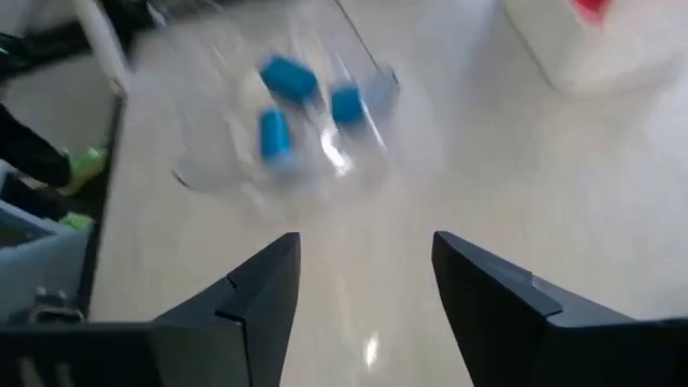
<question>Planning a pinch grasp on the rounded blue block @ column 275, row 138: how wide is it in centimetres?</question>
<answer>~2.8 centimetres.</answer>
